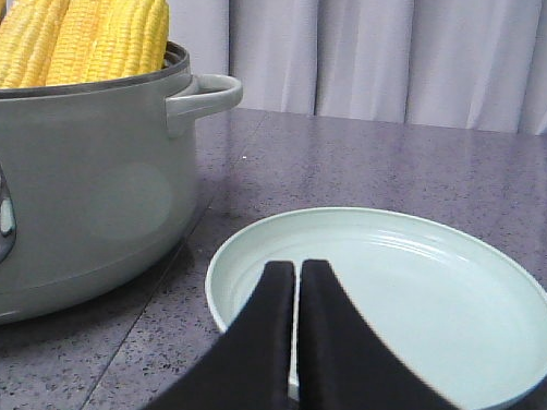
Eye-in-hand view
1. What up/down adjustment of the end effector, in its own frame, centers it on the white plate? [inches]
down: 5.0
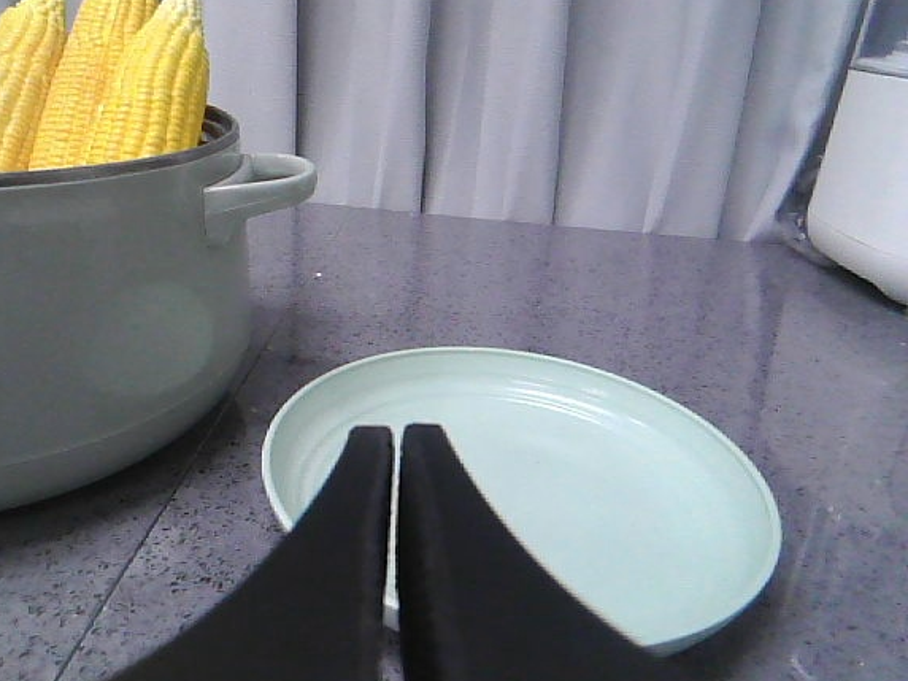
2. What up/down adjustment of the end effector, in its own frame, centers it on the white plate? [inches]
down: 5.0
